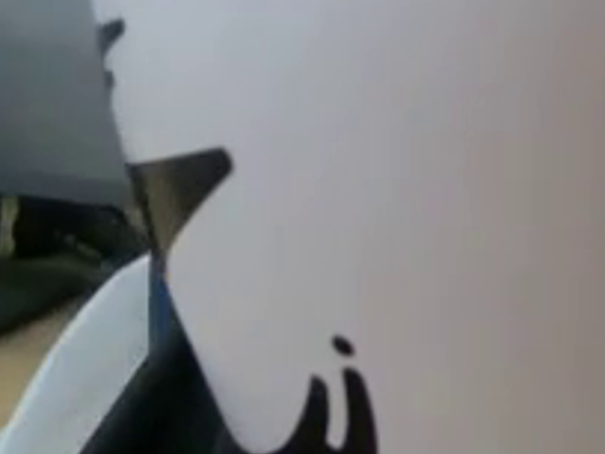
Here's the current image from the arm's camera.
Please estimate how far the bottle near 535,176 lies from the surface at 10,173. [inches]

25.7

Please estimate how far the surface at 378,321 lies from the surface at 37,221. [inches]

32.3

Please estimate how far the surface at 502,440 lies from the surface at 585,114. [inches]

0.9

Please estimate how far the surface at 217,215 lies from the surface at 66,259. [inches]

31.2

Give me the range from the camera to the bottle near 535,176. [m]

0.052

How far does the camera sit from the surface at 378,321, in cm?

6.1

